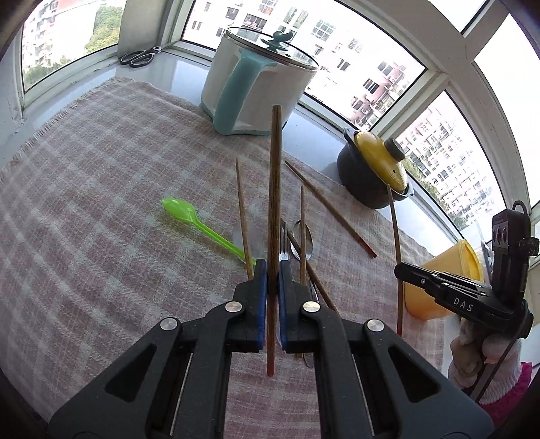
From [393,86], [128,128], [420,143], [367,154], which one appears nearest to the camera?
[128,128]

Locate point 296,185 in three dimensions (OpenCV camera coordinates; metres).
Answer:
(0.039, -0.043, 0.318)

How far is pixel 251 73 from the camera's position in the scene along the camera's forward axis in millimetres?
207

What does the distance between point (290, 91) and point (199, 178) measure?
0.606 feet

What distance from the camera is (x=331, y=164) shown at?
403mm

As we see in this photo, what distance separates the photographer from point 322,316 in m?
0.071

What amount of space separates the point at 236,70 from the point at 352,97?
1.281 ft

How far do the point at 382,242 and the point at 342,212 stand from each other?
0.106m

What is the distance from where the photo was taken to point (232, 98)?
0.225 meters

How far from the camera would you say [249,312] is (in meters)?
0.076

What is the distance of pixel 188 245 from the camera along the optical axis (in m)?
0.203

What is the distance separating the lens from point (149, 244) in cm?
18.3

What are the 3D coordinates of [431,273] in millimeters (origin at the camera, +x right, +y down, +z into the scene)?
(165, 62, 160)

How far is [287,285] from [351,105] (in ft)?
1.800

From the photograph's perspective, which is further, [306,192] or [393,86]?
[393,86]

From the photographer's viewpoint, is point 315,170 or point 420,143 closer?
point 315,170

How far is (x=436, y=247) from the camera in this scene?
1.603ft

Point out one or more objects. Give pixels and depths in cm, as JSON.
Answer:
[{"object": "brown chopstick", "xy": [274, 203], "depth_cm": 10.1}, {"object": "checked cloth", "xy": [101, 203], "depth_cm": 17.5}]
